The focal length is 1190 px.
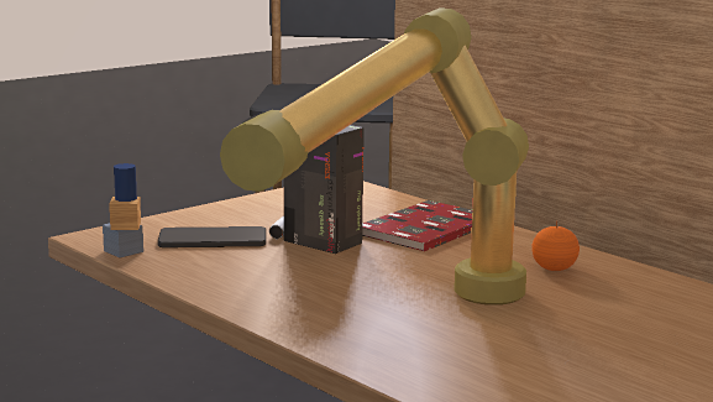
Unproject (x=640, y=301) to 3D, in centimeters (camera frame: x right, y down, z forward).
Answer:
(34.6, 12.2, 143.9)

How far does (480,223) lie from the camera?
55.76 inches

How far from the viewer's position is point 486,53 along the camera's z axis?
1889mm

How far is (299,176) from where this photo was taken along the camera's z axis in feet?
5.280

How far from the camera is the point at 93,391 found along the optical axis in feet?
8.620

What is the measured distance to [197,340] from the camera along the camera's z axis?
2910mm

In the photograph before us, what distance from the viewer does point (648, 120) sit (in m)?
1.682

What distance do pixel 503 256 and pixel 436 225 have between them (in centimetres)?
27.5

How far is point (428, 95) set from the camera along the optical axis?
6.567ft

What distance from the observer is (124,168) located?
155.5 centimetres

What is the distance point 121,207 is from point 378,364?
1.572 feet

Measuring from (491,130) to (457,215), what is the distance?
15.08 inches

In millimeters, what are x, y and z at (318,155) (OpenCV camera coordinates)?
(-51, -60, 1582)

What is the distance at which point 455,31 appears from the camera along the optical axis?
1.351m

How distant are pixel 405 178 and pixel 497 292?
0.686m

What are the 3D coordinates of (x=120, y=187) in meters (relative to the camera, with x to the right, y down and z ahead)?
(-0.307, -0.018, 1.562)

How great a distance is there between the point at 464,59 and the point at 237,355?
62.65 inches
